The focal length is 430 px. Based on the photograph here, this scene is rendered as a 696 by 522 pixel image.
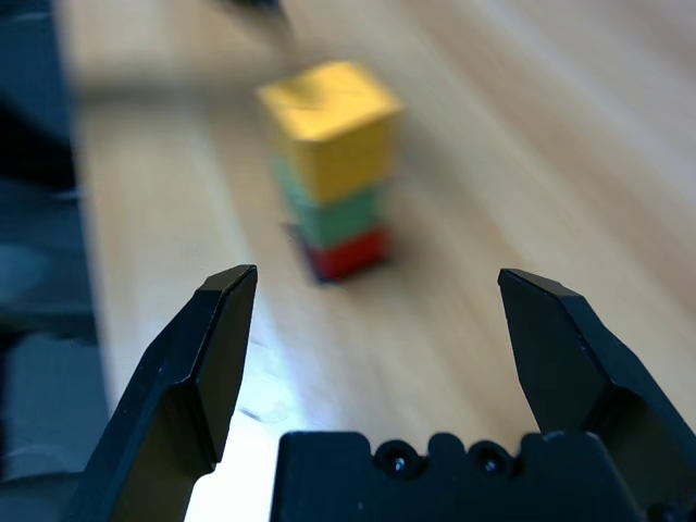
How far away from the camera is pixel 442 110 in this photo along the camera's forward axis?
33.5 centimetres

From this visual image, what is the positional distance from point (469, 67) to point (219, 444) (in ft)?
1.20

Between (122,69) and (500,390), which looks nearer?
(500,390)

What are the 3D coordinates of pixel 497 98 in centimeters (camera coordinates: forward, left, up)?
(33.9, -12.4, 12.9)

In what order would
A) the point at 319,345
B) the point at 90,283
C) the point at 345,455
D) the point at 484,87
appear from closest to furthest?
1. the point at 345,455
2. the point at 319,345
3. the point at 484,87
4. the point at 90,283

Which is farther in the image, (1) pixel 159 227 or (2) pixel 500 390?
(1) pixel 159 227

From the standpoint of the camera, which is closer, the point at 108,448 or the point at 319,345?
the point at 108,448

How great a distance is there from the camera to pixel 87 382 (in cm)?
96.5

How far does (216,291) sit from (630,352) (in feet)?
0.29

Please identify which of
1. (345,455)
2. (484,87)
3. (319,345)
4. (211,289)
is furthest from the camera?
(484,87)

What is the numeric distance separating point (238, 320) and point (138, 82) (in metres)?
0.35

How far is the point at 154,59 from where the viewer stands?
394 mm

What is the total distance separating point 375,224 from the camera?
0.23m

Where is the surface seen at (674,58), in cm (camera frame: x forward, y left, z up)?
(34.3, -26.9, 16.3)

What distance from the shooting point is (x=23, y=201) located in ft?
3.93

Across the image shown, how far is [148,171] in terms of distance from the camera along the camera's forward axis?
0.32 meters

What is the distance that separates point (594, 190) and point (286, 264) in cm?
20.8

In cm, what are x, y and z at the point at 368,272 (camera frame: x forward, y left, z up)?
(26.5, -1.6, -0.7)

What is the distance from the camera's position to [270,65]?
1.247 ft

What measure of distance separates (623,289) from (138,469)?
258 millimetres

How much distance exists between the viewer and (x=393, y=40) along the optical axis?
0.39 m

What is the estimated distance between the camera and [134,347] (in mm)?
239

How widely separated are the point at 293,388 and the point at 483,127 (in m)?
0.23
